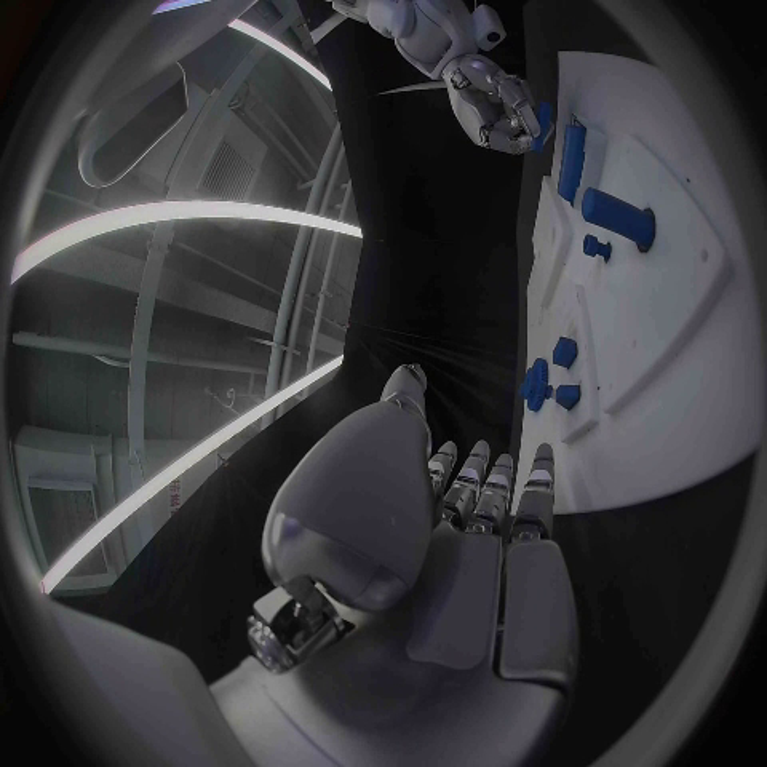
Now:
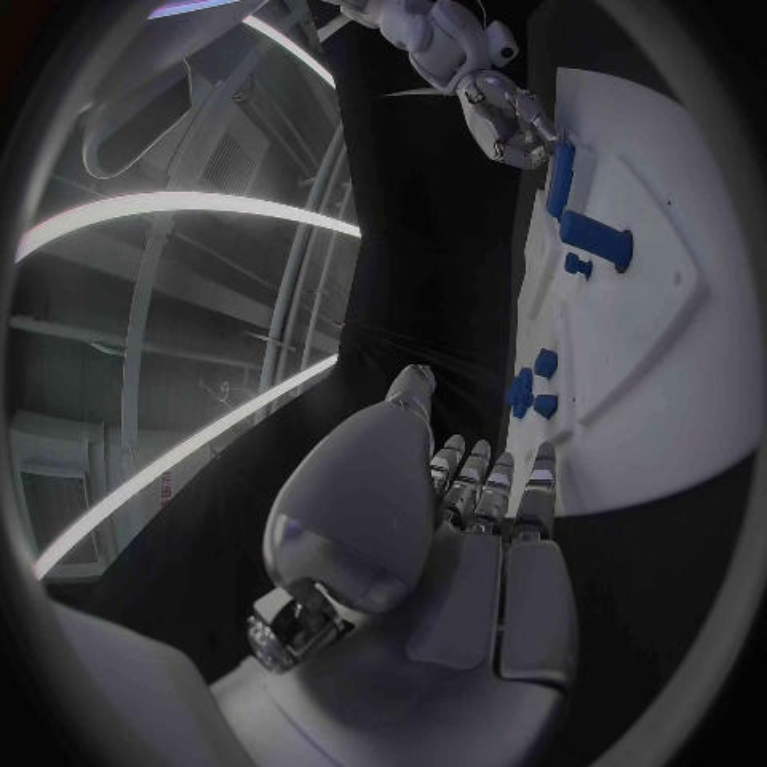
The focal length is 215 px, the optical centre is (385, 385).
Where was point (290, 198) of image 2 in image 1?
[290, 202]
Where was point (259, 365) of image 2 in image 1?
[264, 370]
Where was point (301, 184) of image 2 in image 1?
[300, 188]
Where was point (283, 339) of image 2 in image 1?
[288, 343]
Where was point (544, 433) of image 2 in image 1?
[564, 426]
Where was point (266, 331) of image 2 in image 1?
[270, 336]
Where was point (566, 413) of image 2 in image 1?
[590, 402]
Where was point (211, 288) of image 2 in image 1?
[214, 295]
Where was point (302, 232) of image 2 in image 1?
[304, 235]
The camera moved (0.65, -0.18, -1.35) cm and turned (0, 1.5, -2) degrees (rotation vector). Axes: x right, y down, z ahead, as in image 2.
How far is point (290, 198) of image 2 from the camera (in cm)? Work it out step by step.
Same point in image 1: (290, 202)
Lens distortion: too large to triangulate
Depth ≈ 230.0 cm
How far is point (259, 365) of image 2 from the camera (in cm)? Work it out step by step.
Same point in image 1: (264, 370)
Lens distortion: too large to triangulate
Depth ≈ 251.2 cm
